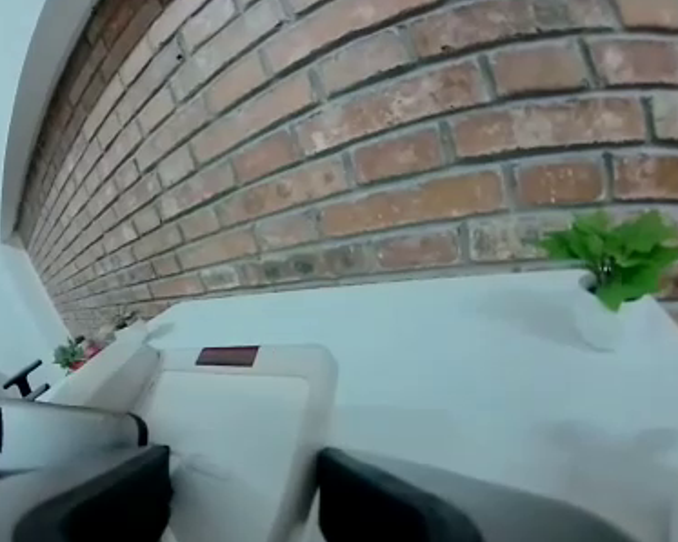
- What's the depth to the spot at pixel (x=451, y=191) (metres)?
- about 0.328 metres
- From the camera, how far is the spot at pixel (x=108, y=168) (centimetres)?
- about 49.8 centimetres
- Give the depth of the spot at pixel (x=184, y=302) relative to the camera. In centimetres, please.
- about 55.7 centimetres
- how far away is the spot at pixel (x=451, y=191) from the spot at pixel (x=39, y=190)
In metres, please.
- about 1.363 metres
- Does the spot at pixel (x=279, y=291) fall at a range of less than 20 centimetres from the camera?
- no
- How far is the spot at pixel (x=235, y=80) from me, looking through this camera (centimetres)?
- about 34.7 centimetres
